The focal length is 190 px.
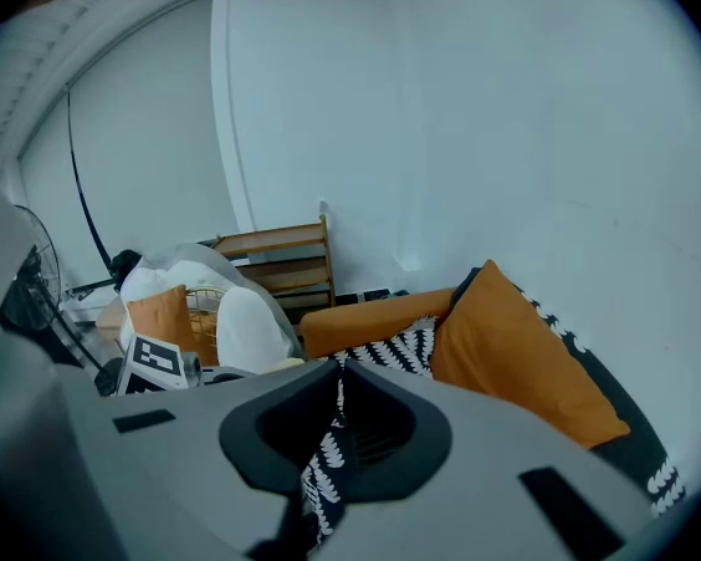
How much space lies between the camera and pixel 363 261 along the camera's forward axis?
1.331 meters

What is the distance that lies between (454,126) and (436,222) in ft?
1.467

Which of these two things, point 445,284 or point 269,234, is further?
point 269,234

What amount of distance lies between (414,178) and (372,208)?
0.314 m

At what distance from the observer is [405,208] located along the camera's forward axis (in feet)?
3.585

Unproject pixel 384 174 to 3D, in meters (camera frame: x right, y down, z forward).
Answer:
(0.210, -0.637, 1.025)

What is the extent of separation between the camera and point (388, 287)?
1.483m

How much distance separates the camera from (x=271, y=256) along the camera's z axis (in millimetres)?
1238

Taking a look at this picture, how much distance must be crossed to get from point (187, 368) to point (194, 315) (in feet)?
1.314

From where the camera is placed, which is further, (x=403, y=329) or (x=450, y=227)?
(x=450, y=227)

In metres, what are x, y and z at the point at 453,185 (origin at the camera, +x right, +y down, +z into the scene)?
(0.444, -0.400, 0.691)

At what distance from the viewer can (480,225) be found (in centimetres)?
60.4

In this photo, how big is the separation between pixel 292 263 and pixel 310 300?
1.196 ft

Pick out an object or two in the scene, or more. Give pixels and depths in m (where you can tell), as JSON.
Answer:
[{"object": "orange cushion", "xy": [513, 353]}, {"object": "black-and-white throw", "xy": [383, 345], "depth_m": 0.655}]

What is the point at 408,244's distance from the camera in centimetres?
116.0

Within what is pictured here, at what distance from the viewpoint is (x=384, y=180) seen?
1.044 meters

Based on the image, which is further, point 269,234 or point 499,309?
point 269,234

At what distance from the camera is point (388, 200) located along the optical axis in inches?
43.94
